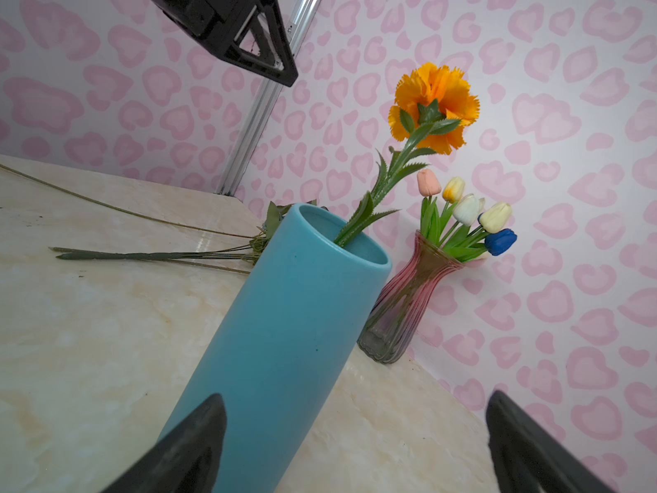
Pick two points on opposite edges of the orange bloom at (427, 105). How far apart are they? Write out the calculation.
Physical size ≈ 7.4 cm
Edges: (395, 96), (477, 119)
Apparent size = √((477 − 395)² + (119 − 96)²) = 85 px
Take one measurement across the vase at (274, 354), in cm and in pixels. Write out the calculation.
Physical size ≈ 7.9 cm
Edges: (220, 325), (332, 387)
Apparent size = √((332 − 220)² + (387 − 325)²) = 128 px
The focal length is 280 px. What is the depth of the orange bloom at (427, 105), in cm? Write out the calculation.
Distance = focal length × physical size / apparent size = 280 × 7.4 / 85 = 24.4 cm
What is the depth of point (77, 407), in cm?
21.1
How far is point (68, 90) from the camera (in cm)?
47.1
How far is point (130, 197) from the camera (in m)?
0.479
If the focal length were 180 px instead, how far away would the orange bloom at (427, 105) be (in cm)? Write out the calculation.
Distance = focal length × physical size / apparent size = 180 × 7.4 / 85 = 15.7 cm
